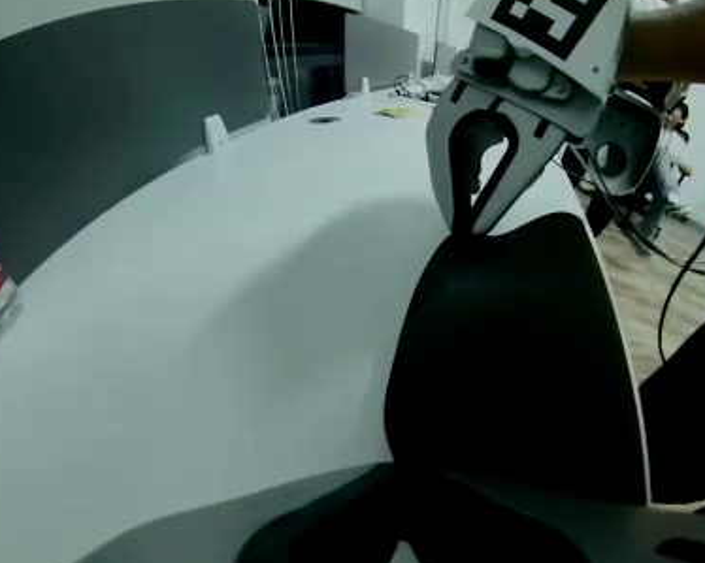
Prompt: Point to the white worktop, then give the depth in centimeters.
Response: (168, 381), 15 centimeters

